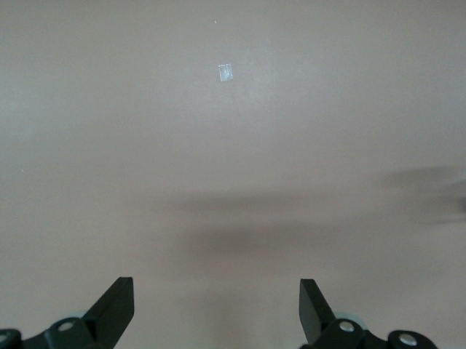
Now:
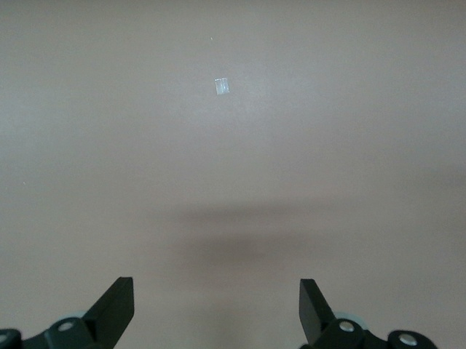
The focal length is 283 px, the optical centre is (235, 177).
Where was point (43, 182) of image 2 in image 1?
[42, 170]
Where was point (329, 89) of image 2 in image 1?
[337, 77]
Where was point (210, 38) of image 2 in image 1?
[214, 22]
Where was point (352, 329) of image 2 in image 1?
on the gripper
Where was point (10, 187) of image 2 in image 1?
[8, 176]
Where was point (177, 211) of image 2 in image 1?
[179, 201]
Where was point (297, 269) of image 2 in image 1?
[297, 260]
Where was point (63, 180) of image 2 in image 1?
[62, 169]
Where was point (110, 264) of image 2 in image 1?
[111, 254]
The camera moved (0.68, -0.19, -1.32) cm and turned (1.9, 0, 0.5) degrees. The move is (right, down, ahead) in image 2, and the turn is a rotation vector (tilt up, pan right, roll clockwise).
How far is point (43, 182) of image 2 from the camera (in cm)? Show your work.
Same point in image 1: (42, 170)
Lens distortion: small
With the camera's turn undone = (42, 170) rotated by (-1.9, 0, -0.5) degrees = (42, 181)
Parallax in x = 42 − 43 = -1 px, too small to triangulate
Depth ≈ 61.0 cm
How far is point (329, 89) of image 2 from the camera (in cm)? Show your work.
Same point in image 1: (337, 77)
Lens distortion: small
With the camera's turn undone = (337, 77) rotated by (-1.9, 0, -0.5) degrees = (335, 87)
Parallax in x = 335 − 329 = 6 px, too small to triangulate
Depth ≈ 54.5 cm
